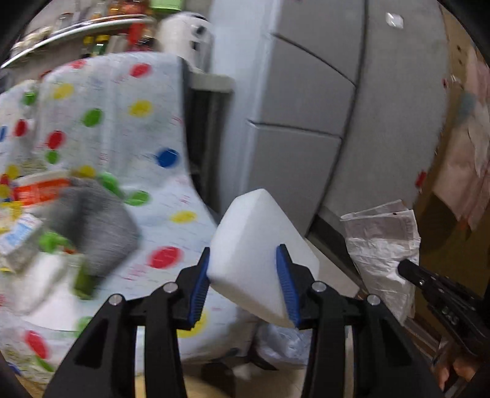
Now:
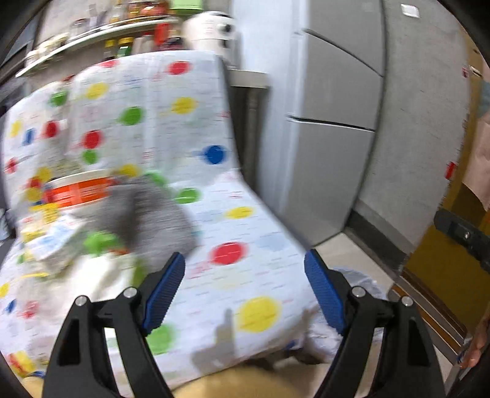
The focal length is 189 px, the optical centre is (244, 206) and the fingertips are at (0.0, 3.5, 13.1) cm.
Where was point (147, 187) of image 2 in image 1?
[96, 190]
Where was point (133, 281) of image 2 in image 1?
[76, 280]
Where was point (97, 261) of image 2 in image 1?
[50, 259]
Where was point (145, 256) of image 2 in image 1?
[89, 256]
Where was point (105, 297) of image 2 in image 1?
[55, 293]
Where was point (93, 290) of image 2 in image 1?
[45, 287]
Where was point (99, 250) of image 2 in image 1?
[52, 249]
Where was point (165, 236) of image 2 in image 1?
[108, 238]
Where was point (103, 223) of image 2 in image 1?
[52, 223]
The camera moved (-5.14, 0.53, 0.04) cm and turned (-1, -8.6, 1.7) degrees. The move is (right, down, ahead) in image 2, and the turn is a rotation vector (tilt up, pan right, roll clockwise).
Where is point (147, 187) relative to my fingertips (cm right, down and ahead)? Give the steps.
Same point in image 1: (96, 190)
Lens distortion: too large to triangulate
Depth by eye ~ 24.4 cm
Right of the camera ~ -13.9 cm
Down from the camera ~ -2.7 cm
Offset = (right, down, depth) - fingertips = (-13.9, -2.7, 24.4) - (0.0, 3.5, 13.1) = (-13.9, -6.2, 11.3) cm
Between the fingers? no
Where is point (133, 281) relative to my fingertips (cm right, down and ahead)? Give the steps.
Same point in image 1: (76, 280)
Lens distortion: too large to triangulate
Depth by eye ~ 19.9 cm
Right of the camera ~ -14.4 cm
Down from the camera ~ 9.6 cm
Offset = (right, down, depth) - fingertips = (-14.4, 9.6, 19.9) - (0.0, 3.5, 13.1) = (-14.4, 6.1, 6.8) cm
Between the fingers? no
